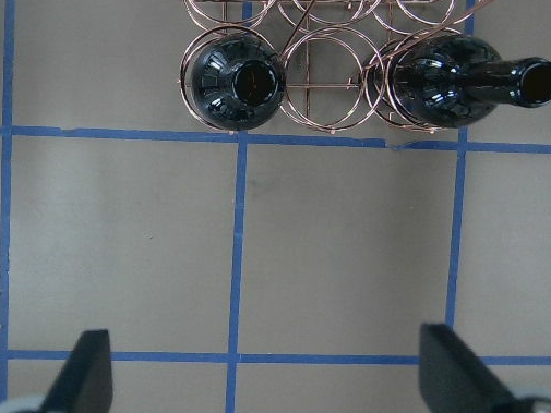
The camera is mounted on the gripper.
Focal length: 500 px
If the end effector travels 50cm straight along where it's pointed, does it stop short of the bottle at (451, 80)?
No

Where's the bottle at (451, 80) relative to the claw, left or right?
Going by the photo, right.

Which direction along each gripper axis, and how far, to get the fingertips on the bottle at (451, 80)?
Move the gripper 14.9cm to the right, 9.1cm up and 20.6cm forward.

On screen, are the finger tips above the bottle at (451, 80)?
No.

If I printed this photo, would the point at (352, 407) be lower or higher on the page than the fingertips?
The point at (352, 407) is lower in the photo.

